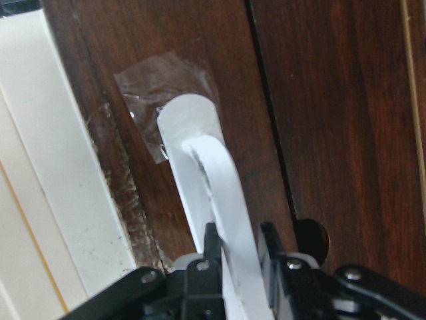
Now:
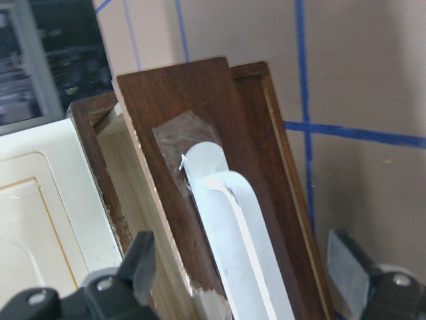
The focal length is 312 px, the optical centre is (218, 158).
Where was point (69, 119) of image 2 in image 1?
[39, 11]
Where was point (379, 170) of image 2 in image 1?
out of view
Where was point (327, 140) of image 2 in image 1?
out of view
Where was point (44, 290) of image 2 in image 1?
on the gripper
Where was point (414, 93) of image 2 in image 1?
out of view
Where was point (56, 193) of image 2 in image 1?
[19, 144]
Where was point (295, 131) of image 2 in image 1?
out of view
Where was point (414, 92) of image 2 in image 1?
out of view
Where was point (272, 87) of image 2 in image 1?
out of view
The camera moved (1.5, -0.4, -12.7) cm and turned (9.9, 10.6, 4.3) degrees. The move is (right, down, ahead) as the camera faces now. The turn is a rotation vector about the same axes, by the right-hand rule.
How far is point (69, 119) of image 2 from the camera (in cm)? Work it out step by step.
In image 1: (39, 11)
Lens distortion: small
With the camera's turn undone = (39, 11) rotated by (-9.9, -10.6, -4.3) degrees = (-42, 74)
Disparity in x = -42 - 69 = -111 px
Pixels from centre = -42 - 218 = -260 px
Depth = (focal length * move right - pixels from centre * move ahead) / disparity = (312 * 1.5 - (-260) * (-12.7)) / (-111) = (468 - 3302) / (-111) = -2834 / (-111) = 25.5 cm
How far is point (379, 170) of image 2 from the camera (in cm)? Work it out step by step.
In image 1: out of view, so can't triangulate
Depth ≈ 26.9 cm
